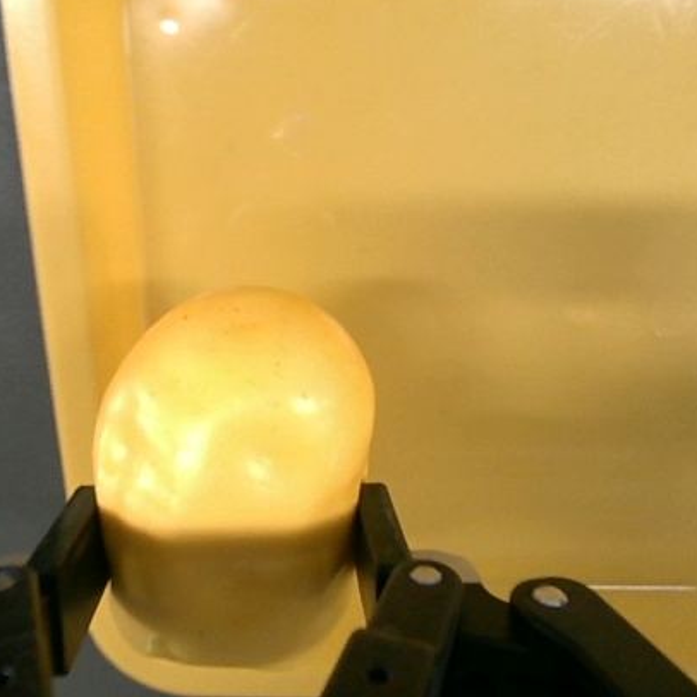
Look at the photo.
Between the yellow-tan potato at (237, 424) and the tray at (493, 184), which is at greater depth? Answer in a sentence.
Of the two, the yellow-tan potato at (237, 424) and the tray at (493, 184), the farther is the tray.
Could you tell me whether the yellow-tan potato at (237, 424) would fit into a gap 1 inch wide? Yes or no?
no
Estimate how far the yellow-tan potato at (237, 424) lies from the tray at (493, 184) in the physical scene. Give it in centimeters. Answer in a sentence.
The 3D distance between the tray at (493, 184) and the yellow-tan potato at (237, 424) comes to 12.1 centimeters.
